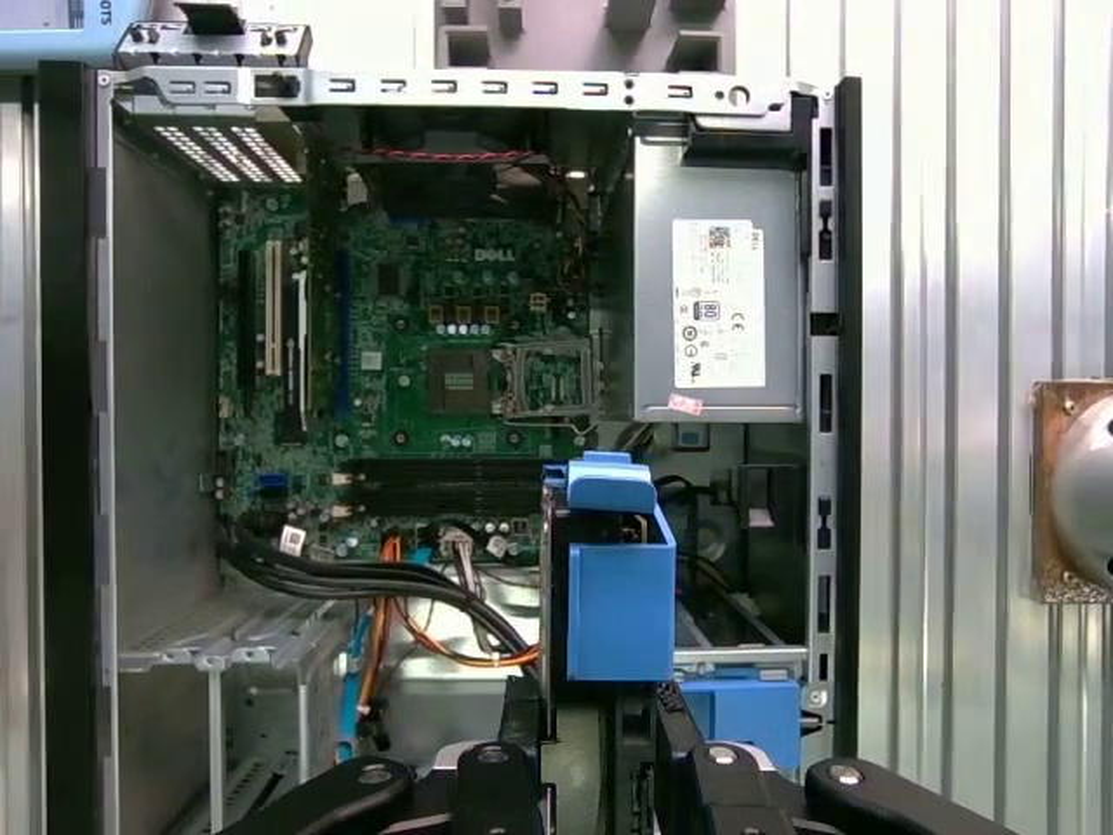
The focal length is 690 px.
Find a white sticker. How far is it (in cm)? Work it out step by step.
Location: (717, 253)
Endpoints: (719, 221), (719, 387)
Apparent span = 387 − 221 = 166 px
Actual span ≈ 7.7 cm
Distance from the camera = focal length × actual span ÷ apparent span = 690 × 7.7 ÷ 166 = 32.0 cm
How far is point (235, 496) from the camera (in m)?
0.447
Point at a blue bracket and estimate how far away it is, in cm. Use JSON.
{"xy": [91, 44], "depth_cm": 42.7}
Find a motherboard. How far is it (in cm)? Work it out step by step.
Location: (407, 360)
Endpoints: (220, 375), (596, 381)
Apparent span = √((596 − 220)² + (381 − 375)²) = 376 px
Actual span ≈ 24.4 cm
Distance from the camera = focal length × actual span ÷ apparent span = 690 × 24.4 ÷ 376 = 44.8 cm
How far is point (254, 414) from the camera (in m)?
0.447
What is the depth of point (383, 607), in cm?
39.7
